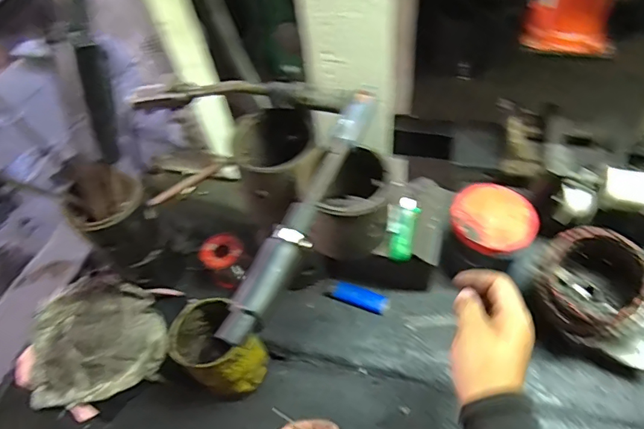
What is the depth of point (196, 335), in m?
0.49
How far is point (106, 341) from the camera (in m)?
0.57
